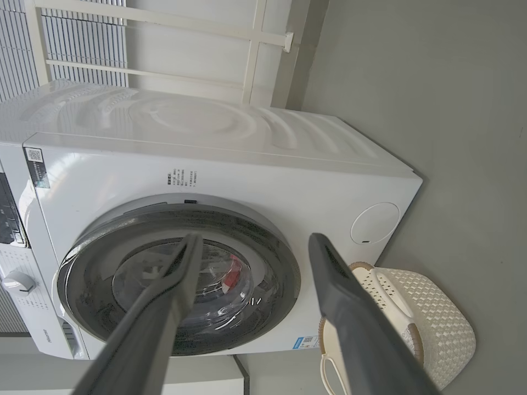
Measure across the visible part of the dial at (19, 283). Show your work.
Physical size ≈ 5.3 cm
Opposite edges: (6, 275), (30, 291)
Size in the image = √((30 − 6)² + (291 − 275)²) = 29 px
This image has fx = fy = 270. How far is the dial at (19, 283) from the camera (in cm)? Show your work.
Distance from the camera = focal length × physical size ÷ size in the image = 270 × 5.3 ÷ 29 = 49.3 cm
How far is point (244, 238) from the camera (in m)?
0.482
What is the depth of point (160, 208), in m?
0.431
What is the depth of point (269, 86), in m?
1.352
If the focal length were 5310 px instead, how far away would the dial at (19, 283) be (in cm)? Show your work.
Distance from the camera = focal length × physical size ÷ size in the image = 5310 × 5.3 ÷ 29 = 970.4 cm
